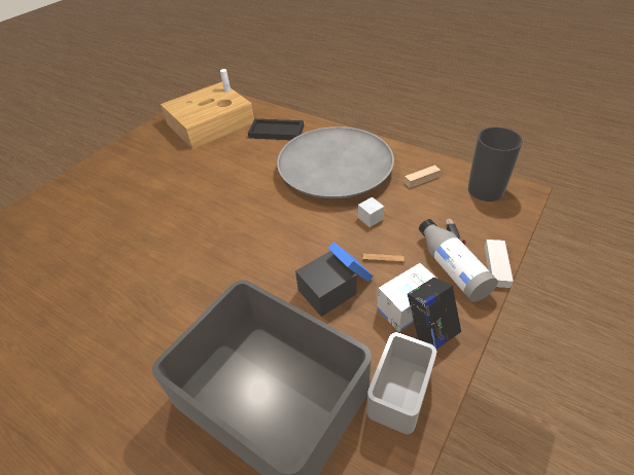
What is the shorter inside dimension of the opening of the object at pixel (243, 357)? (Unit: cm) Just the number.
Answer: 16.3
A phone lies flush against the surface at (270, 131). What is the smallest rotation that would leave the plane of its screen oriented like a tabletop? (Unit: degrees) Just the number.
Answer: 5
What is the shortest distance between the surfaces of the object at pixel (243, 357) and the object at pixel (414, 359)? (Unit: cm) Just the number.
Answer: 0.6
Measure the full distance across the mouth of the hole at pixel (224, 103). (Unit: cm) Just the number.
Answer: 3.7
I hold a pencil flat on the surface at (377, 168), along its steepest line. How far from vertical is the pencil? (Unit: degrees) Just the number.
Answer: 67
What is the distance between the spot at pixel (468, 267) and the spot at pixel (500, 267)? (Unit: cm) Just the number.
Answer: 7.7
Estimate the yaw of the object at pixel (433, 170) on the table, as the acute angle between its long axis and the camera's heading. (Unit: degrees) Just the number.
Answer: 68
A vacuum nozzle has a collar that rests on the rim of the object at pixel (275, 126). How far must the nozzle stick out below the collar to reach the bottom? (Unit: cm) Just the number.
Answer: 0.8
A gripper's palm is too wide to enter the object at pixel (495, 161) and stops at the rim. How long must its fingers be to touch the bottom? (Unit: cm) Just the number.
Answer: 11.6
